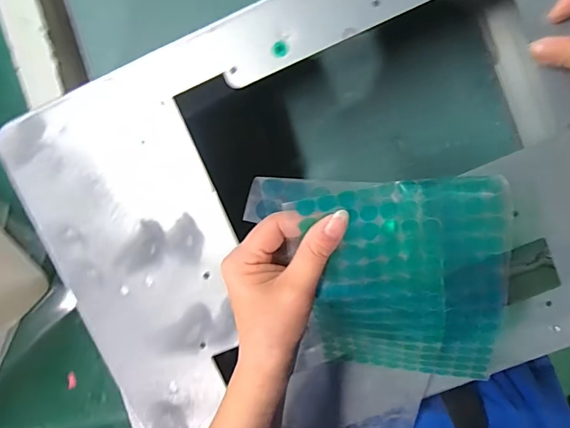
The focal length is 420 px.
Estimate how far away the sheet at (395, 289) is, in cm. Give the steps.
Endpoints: (244, 219), (513, 219)
True size ~ 18.9 cm
Size in the image = 513 - 244 = 269 px
Depth = focal length * true size / size in the image = 420 * 18.9 / 269 = 29.5 cm
